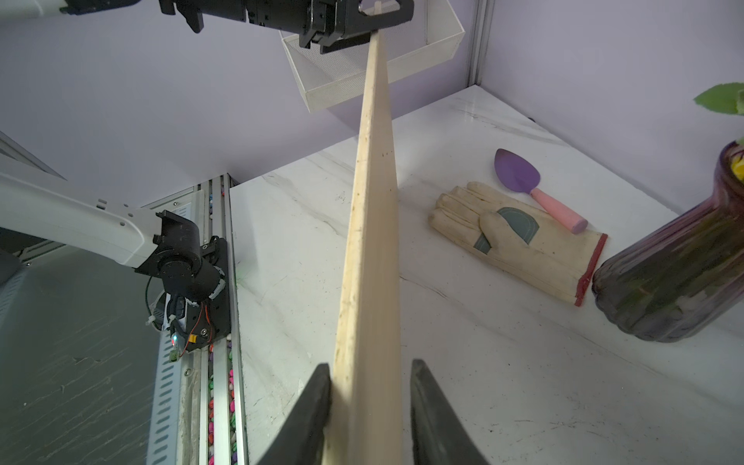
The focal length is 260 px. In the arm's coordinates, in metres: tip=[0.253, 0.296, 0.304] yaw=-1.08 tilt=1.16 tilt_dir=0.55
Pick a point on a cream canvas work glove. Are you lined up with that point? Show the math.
Cream canvas work glove: at (502, 229)
Going straight down, the gripper lands at: (369, 375)
Error right in the picture ~ 0.185 m
Error up in the picture ~ 0.251 m
Picture right, in the arm's axes = (cos(yaw), sin(yaw)) = (cos(-1.08), sin(-1.08)) = (0.471, -0.882)
Picture up, in the arm's axes = (-sin(yaw), cos(yaw)) = (0.882, 0.471)
Move = error right * picture right + error up * picture up = 0.185 * (0.471, -0.882) + 0.251 * (0.882, 0.471) = (0.309, -0.045) m
New position = tip + move = (0.253, 0.296) + (0.309, -0.045) = (0.562, 0.251) m
Distance to move = sqrt(0.309**2 + (-0.045)**2) = 0.312 m
Lined up (within 0.02 m)? 0.312 >= 0.02, so no
